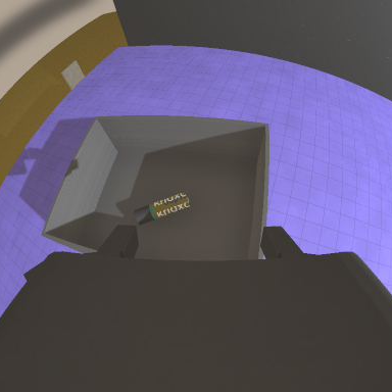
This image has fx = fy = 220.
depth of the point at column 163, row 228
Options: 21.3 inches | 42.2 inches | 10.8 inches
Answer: 10.8 inches
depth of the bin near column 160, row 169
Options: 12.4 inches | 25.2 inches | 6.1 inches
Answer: 12.4 inches
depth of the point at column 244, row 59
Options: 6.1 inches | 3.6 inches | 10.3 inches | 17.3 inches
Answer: 17.3 inches
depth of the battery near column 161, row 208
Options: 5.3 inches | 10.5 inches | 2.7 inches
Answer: 10.5 inches
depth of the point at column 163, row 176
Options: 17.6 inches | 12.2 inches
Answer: 12.2 inches
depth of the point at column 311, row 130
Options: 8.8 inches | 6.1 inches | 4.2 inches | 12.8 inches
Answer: 12.8 inches
